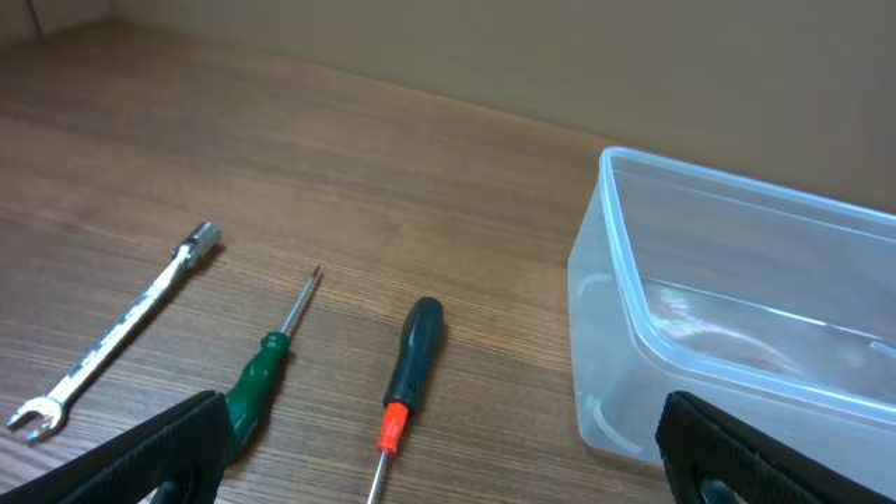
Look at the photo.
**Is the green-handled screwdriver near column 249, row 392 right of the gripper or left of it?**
Going by the photo, left.

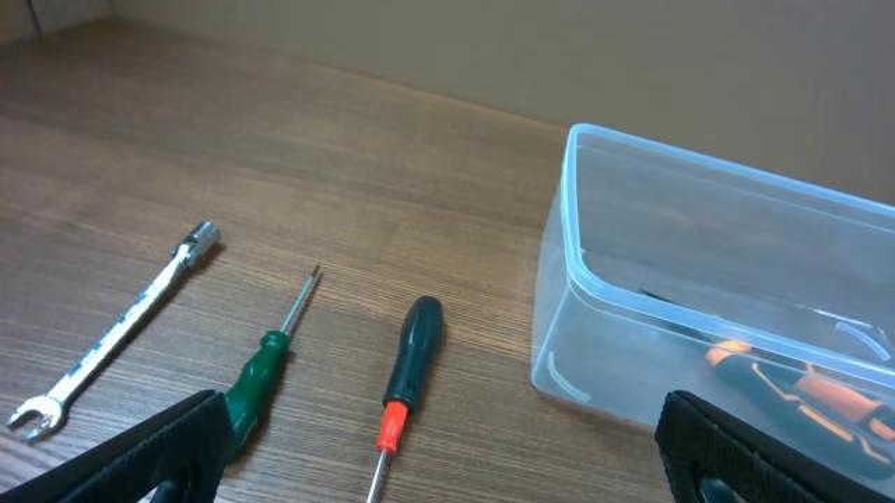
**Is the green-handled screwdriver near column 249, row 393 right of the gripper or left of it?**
Going by the photo, left.

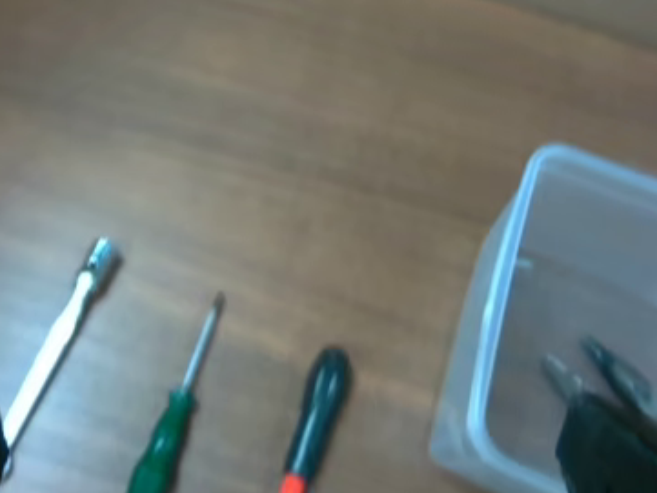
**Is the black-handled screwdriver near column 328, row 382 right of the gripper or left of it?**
Going by the photo, right.

